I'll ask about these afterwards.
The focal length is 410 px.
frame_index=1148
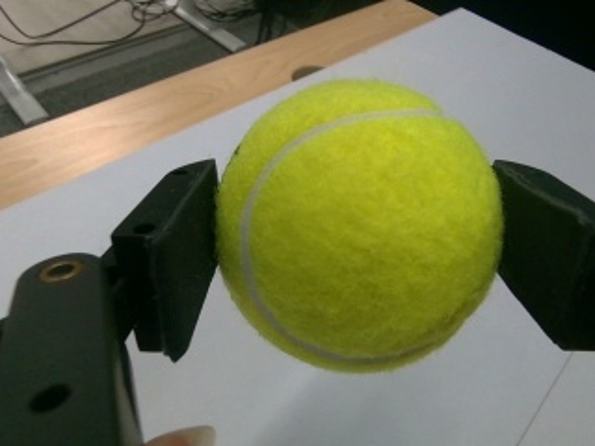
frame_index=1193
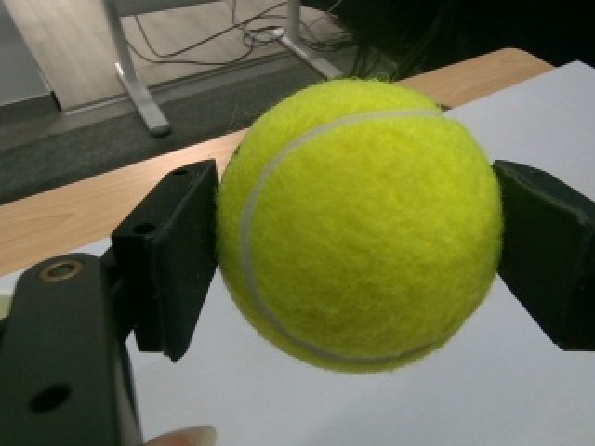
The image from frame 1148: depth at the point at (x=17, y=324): 6.3 cm.
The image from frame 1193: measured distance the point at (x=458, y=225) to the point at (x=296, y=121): 4.0 cm.
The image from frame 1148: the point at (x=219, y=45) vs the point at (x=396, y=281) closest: The point at (x=396, y=281).
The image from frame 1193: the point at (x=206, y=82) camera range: 181.1 cm.
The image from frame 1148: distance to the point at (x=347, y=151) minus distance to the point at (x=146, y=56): -162.2 cm.
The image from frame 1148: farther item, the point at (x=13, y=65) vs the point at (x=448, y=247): The point at (x=13, y=65).
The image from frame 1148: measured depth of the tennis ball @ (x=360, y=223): 7.7 cm.
